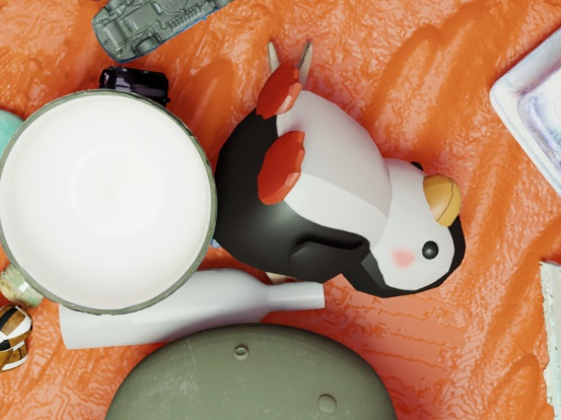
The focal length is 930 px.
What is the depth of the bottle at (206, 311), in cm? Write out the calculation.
Opposite edges: (63, 338), (319, 283)
Real span ~ 19.8 cm
Apparent span = sqrt((319 - 63)**2 + (338 - 283)**2) = 262 px
Depth = focal length * real span / apparent span = 930 * 19.8 / 262 = 70.3 cm
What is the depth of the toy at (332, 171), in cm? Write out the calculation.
Opposite edges: (235, 126), (444, 281)
Real span ~ 18.8 cm
Apparent span = sqrt((444 - 235)**2 + (281 - 126)**2) = 260 px
Depth = focal length * real span / apparent span = 930 * 18.8 / 260 = 67.2 cm
